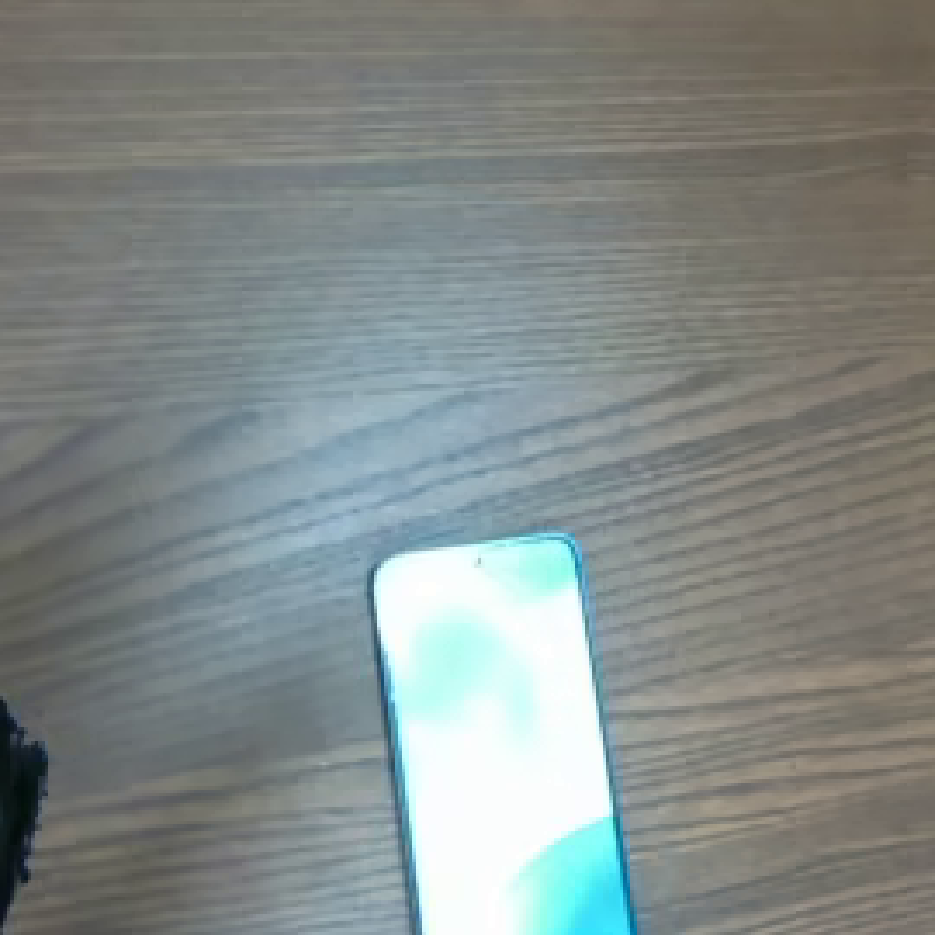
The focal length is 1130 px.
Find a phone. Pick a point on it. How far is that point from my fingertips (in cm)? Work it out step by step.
Where the fingertips would meet: at (566, 761), depth ≈ 9.5 cm
Phone: at (517, 860), depth ≈ 38.8 cm
Ahead = object depth - fingertip depth = 38.8 - 9.5 = 29.3 cm
Right of the fingertips ≈ -2.0 cm
Down from the fingertips ≈ 13.8 cm
Straight-line distance = √(ahead² + right² + down²) = √(29.3² + (-2.0)² + 13.8²) = 32.4 cm
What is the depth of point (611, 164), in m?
0.47
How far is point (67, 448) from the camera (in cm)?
37.8
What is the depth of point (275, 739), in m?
0.38
